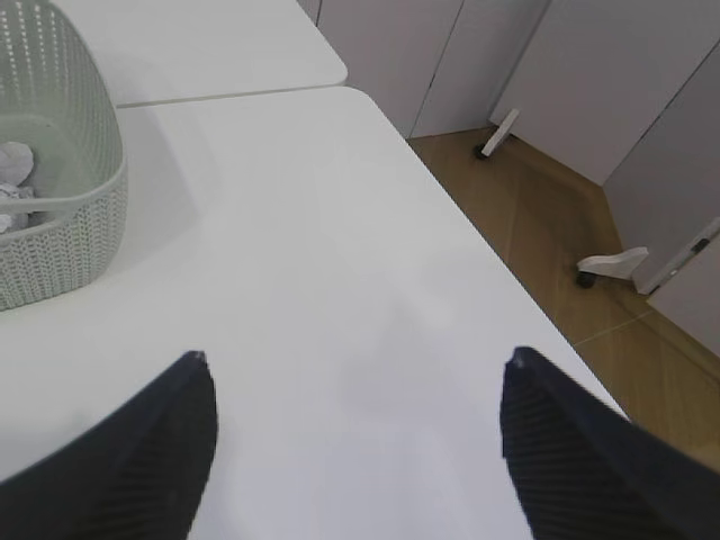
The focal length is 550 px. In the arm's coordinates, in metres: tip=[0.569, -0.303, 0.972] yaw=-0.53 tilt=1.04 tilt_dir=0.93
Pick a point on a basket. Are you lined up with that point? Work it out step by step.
Basket: at (56, 106)
Where the gripper would land if lowered vertically: (278, 524)
Offset right in the picture ≈ -0.186 m
Offset up in the picture ≈ 0.292 m
Picture right, in the arm's axes = (cos(yaw), sin(yaw)) = (cos(-0.53), sin(-0.53)) = (0.863, -0.506)
Picture up, in the arm's axes = (-sin(yaw), cos(yaw)) = (0.506, 0.863)
Move = offset right × picture right + offset up × picture up = -0.186 × (0.863, -0.506) + 0.292 × (0.506, 0.863) = (-0.013, 0.346) m
Target = tip + move = (0.569, -0.303) + (-0.013, 0.346) = (0.556, 0.043) m
Length of the move = √((-0.013)² + 0.346²) = 0.346 m
Lined up (within 0.02 m)? 0.346 ≥ 0.02, so no
